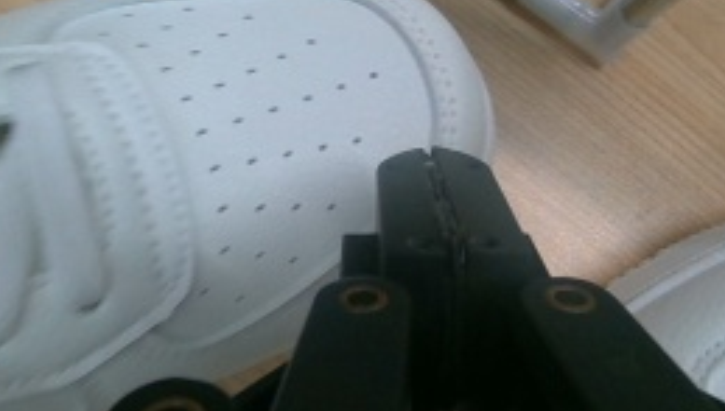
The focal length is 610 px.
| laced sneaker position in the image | x=132, y=177 |
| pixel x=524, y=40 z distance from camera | 18.9 cm |
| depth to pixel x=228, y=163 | 11.8 cm |
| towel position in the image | No towel in this image |
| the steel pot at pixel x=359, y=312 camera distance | Steel pot not found |
